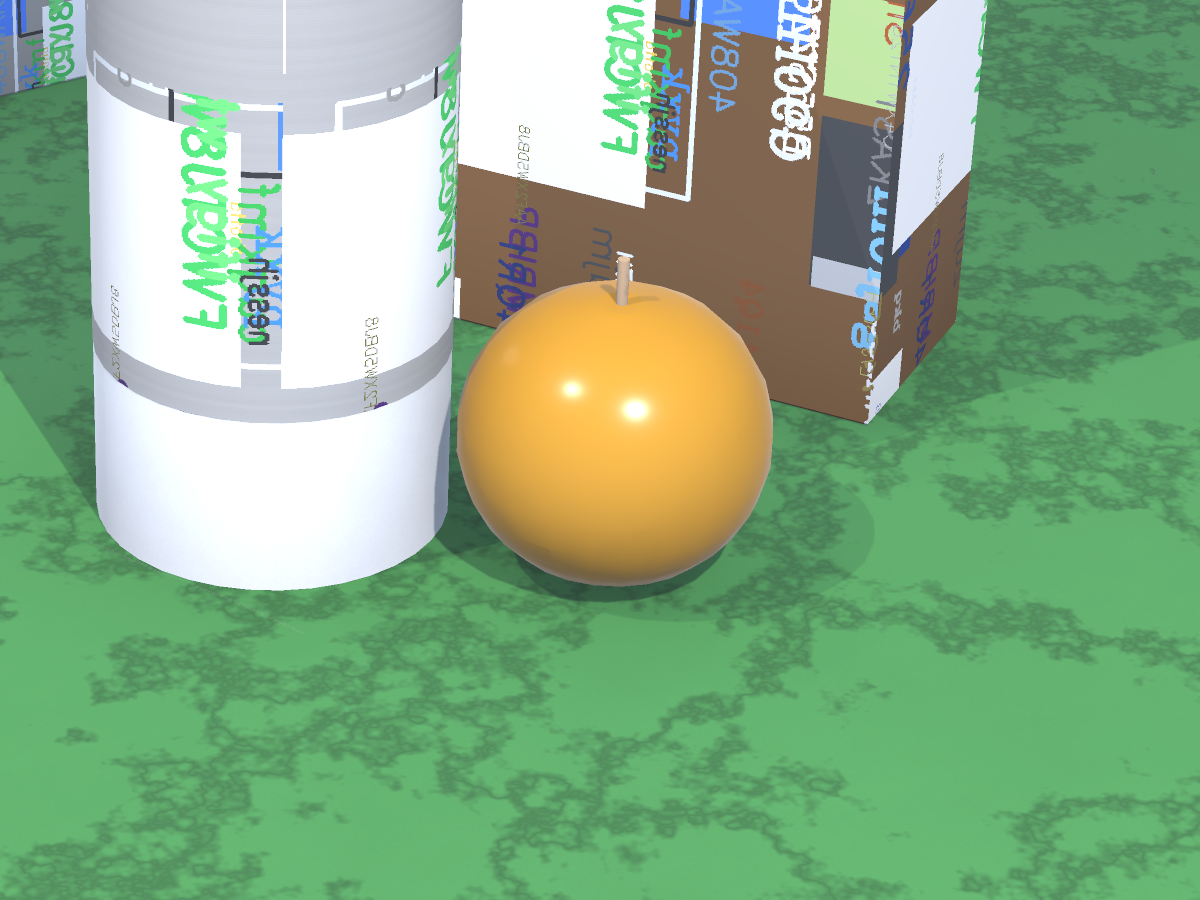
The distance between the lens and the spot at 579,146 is 35.4 inches.
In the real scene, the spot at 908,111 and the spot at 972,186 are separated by 5.7 inches, point to point.
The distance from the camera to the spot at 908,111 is 34.2 inches.
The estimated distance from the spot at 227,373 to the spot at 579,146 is 5.2 inches.
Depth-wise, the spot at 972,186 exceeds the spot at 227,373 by 8.2 inches.
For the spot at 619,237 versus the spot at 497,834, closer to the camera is the spot at 497,834.
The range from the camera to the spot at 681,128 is 34.9 inches.
